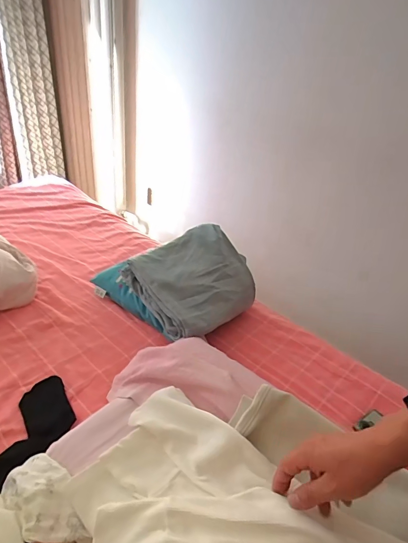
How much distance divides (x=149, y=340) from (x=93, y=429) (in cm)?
31.6

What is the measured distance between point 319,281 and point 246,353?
64.7 cm

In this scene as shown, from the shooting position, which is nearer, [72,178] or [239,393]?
[239,393]

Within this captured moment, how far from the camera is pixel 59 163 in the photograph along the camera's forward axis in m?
2.40

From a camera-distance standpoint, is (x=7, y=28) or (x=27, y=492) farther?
(x=7, y=28)

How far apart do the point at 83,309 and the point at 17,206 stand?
2.725 feet

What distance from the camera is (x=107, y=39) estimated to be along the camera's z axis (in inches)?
74.35

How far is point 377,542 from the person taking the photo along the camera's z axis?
413 mm

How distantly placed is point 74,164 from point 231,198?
138.1 cm

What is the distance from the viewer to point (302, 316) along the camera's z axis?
1466 mm

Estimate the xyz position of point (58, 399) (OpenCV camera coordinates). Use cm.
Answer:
(-29.8, 26.3, 70.6)

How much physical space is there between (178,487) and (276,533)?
152mm

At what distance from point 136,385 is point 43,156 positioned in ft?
6.63

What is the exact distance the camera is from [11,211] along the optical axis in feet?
4.80

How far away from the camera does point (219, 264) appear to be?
920 millimetres

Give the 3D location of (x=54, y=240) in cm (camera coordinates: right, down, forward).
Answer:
(-55.2, -11.4, 128.6)

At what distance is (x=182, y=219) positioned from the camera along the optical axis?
1973 mm

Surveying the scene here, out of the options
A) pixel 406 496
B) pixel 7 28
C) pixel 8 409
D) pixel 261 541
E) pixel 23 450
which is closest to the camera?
pixel 261 541

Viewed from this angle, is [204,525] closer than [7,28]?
Yes

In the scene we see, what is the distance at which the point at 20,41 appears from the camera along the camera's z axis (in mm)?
1927

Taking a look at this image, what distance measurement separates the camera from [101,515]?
1.470 ft

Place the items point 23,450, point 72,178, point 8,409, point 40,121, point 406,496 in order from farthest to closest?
1. point 72,178
2. point 40,121
3. point 8,409
4. point 23,450
5. point 406,496

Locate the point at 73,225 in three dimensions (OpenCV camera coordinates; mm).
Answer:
(-529, -185, 1408)
